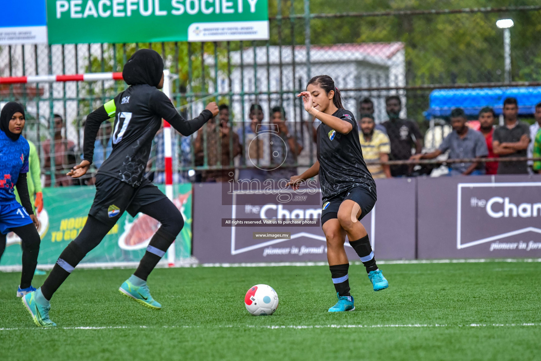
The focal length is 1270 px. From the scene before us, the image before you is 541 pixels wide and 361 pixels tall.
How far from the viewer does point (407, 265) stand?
55.5ft

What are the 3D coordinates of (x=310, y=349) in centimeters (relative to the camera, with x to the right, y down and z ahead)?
(23, 98, 730)

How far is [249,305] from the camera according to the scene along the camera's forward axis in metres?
9.86

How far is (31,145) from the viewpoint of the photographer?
15.5 m

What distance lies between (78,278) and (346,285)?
660cm

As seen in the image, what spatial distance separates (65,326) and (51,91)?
10.1 meters

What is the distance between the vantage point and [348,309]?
10.1m

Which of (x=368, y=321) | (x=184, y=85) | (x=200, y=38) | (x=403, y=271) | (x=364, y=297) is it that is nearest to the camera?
(x=368, y=321)

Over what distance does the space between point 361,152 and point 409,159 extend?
9.00m

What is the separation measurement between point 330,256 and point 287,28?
881 inches

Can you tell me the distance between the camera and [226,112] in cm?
1978

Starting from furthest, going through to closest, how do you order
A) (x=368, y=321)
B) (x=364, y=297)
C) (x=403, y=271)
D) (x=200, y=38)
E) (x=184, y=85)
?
(x=184, y=85)
(x=200, y=38)
(x=403, y=271)
(x=364, y=297)
(x=368, y=321)

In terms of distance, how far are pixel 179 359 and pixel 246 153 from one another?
12.1 metres

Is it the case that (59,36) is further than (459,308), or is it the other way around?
(59,36)

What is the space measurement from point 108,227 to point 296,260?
8.93m

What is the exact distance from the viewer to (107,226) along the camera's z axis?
9610 mm

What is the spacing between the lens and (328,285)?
535 inches

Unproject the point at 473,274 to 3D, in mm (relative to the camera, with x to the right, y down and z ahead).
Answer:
(2378, 1095, 14844)

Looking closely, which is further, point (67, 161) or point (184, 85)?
point (184, 85)

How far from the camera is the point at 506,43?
1299 inches

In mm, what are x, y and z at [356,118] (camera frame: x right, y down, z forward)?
(1418, -1021, 20875)

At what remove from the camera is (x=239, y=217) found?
18594mm

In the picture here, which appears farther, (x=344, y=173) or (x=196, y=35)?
(x=196, y=35)
